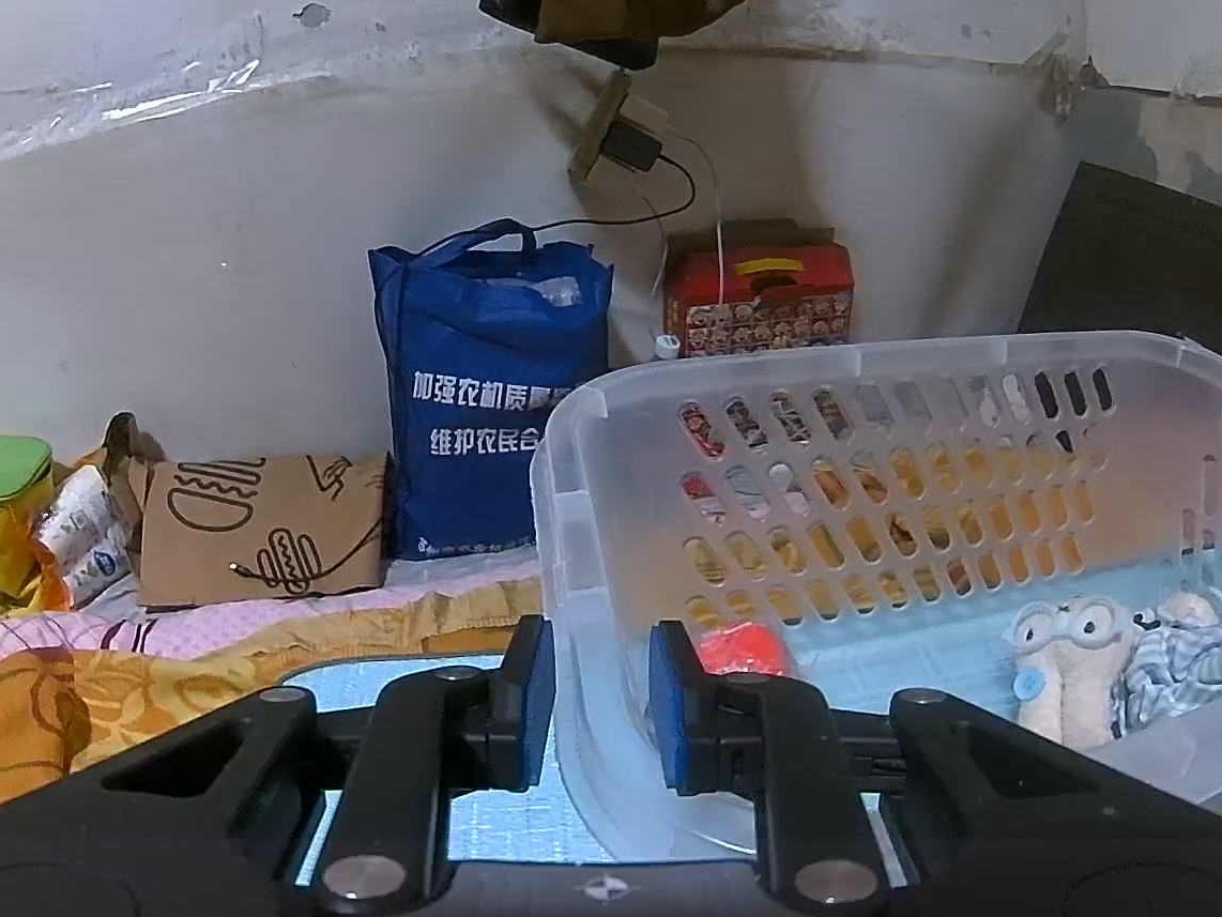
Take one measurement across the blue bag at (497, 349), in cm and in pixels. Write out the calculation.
True size: about 35.9 cm
Edge pixels: (487, 225), (514, 546)
Size in pixels = sqrt((514 - 487)^2 + (546 - 225)^2) = 322 px
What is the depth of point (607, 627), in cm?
15.6
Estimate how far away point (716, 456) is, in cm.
26.3
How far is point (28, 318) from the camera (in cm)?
72.7
